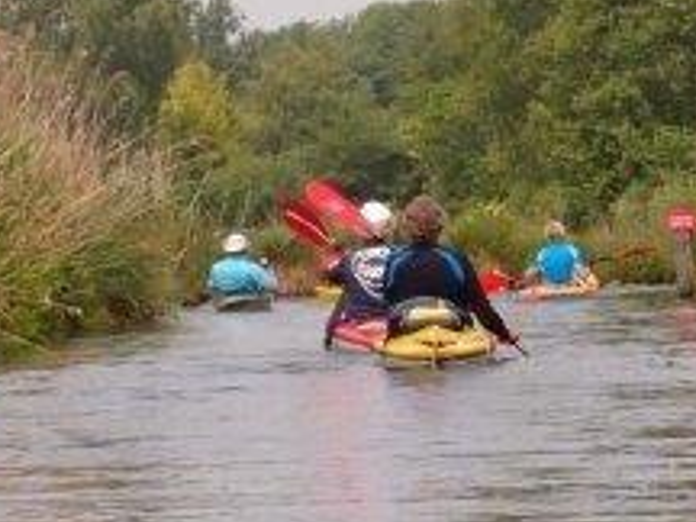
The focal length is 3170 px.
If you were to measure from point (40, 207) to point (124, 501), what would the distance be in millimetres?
15669

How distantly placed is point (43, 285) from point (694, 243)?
14.7 meters

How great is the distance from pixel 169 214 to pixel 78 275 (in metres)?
9.06

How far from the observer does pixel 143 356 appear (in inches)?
997

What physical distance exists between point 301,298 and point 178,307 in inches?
342

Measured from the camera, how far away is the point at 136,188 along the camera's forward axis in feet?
115

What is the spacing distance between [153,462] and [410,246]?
9.02 m

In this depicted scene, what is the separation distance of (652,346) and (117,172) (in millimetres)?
10706

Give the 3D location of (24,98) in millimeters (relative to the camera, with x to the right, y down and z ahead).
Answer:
(-3098, -1557, 30361)

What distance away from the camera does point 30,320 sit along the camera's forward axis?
26.8m

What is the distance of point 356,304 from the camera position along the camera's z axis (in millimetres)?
25181

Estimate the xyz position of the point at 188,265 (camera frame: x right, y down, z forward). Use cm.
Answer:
(-224, 7, 4460)

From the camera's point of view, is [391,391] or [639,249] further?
[639,249]

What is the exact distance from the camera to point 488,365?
2169 cm

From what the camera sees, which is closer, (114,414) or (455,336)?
(114,414)

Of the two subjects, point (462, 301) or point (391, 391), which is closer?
point (391, 391)

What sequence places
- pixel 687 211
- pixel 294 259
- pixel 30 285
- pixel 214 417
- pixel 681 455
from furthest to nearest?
pixel 294 259 → pixel 687 211 → pixel 30 285 → pixel 214 417 → pixel 681 455

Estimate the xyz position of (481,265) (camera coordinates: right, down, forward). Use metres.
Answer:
(2.22, 0.08, 52.59)

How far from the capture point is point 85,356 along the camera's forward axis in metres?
25.2

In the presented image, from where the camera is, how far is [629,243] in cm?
4866

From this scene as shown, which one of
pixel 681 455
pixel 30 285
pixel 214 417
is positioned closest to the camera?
pixel 681 455

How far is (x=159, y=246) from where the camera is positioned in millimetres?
36714

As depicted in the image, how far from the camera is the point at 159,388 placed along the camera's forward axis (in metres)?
20.2
